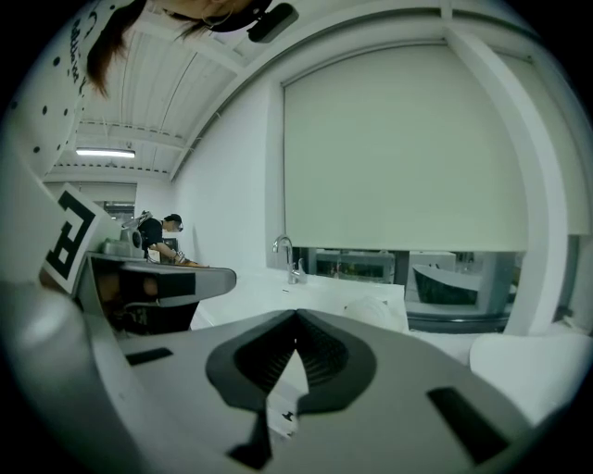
How far into the scene is the faucet, counting from the camera? Don't guess: give "n/a" if it isn't shown. Answer: 695 millimetres.
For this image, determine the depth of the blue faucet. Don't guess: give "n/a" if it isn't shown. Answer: n/a
